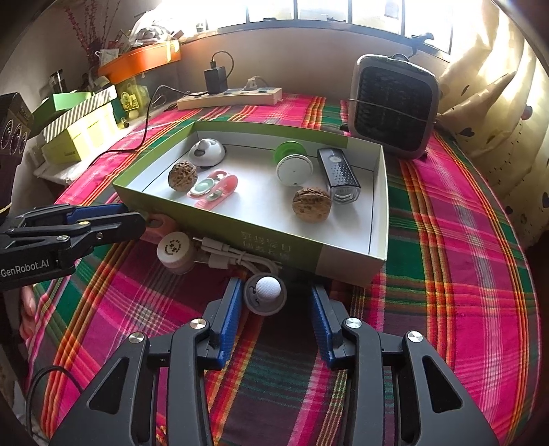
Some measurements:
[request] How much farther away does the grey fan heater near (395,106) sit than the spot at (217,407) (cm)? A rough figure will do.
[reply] 11 cm.
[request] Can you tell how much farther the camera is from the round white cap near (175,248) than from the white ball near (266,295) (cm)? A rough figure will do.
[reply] 3 cm.
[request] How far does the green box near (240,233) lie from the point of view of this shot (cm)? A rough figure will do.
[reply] 13 cm.
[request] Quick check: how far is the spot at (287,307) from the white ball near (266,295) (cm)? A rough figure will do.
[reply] 3 cm.
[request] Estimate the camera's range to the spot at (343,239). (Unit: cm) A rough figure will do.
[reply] 15 cm.
